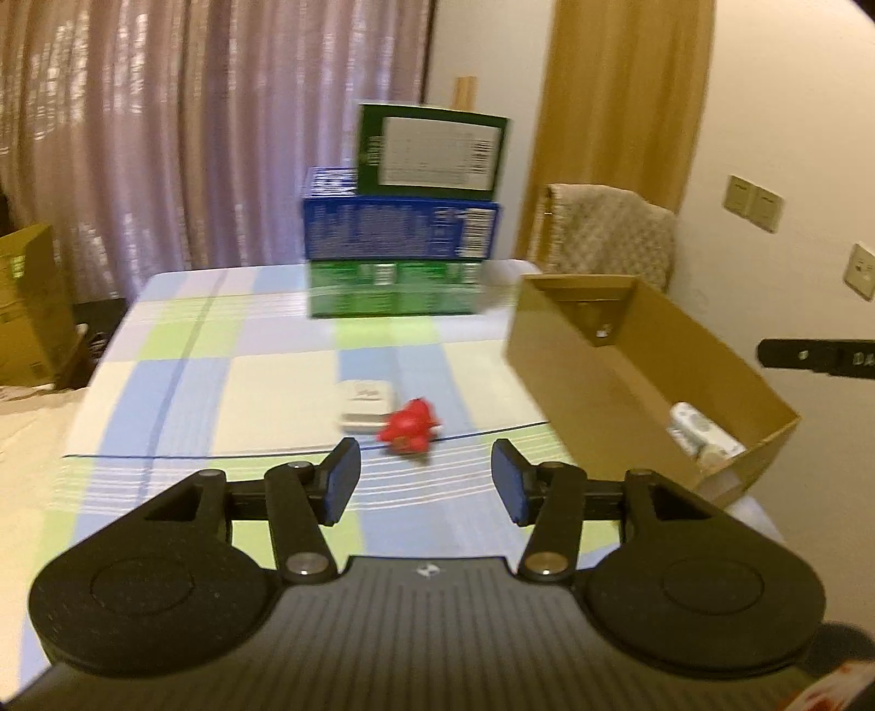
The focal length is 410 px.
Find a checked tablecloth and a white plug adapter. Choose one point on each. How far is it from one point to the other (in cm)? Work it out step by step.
Checked tablecloth: pixel (230, 394), depth ≈ 45.0 cm
White plug adapter: pixel (364, 411), depth ≈ 42.3 cm
Offset across the image ≈ 17.1 cm
Depth offset = 45.0 - 42.3 = 2.7 cm
Straight-line distance = sqrt(offset across the image^2 + depth offset^2) = sqrt(17.1^2 + 2.7^2) = 17.3 cm
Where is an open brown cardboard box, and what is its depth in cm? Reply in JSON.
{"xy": [591, 378], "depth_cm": 38.1}
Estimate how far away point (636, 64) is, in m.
0.658
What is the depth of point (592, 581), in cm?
5.3
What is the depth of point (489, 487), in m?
0.389
